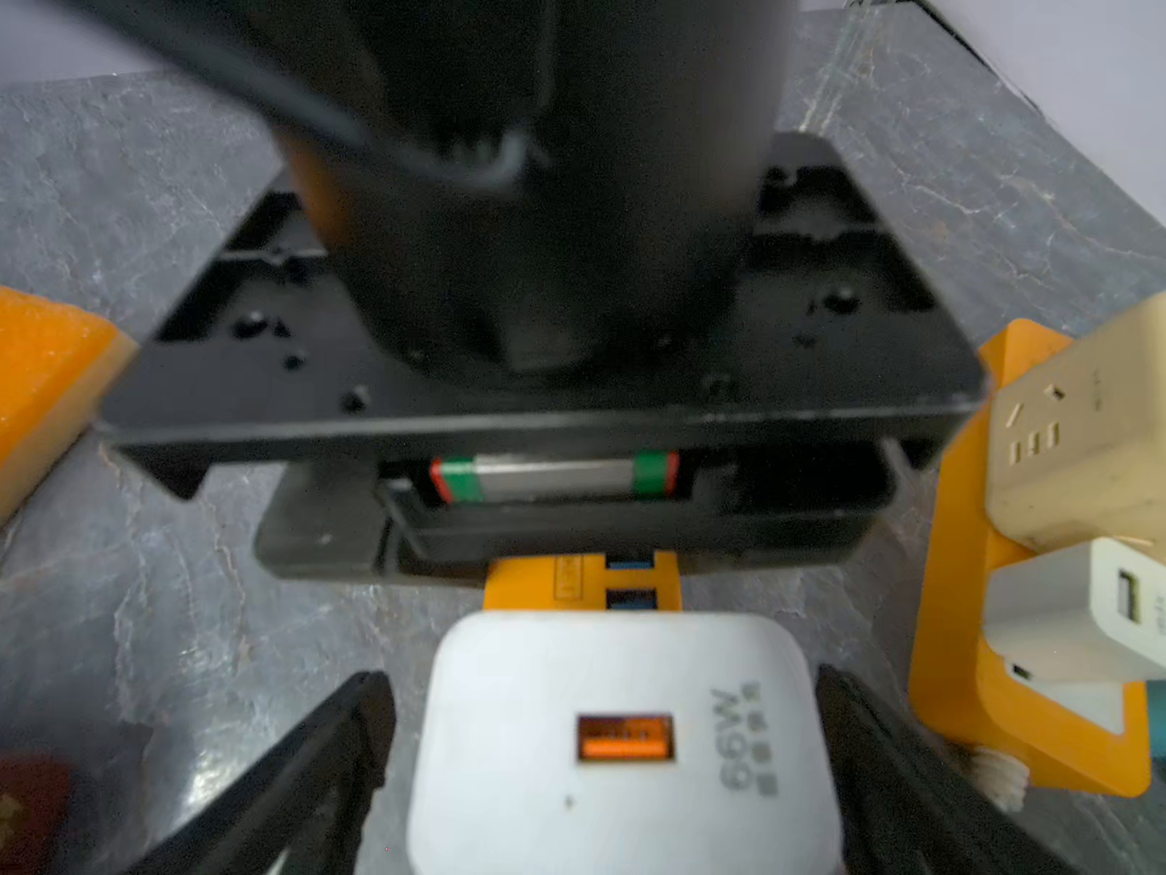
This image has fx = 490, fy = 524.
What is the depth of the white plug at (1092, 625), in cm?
12.2
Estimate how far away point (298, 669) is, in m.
0.15
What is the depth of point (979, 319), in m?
0.24
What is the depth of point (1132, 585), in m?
0.12
